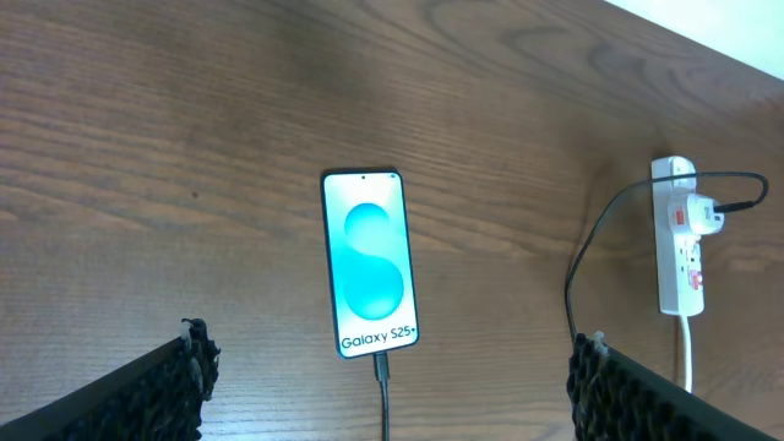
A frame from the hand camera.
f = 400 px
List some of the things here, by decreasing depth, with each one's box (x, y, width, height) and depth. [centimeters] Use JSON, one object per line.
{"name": "white power strip", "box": [652, 157, 52, 160], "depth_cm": 49.1}
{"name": "white plug adapter", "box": [668, 192, 56, 44], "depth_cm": 47.0}
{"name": "smartphone", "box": [321, 168, 98, 191], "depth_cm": 34.6}
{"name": "black charging cable", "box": [374, 352, 16, 89], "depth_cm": 34.5}

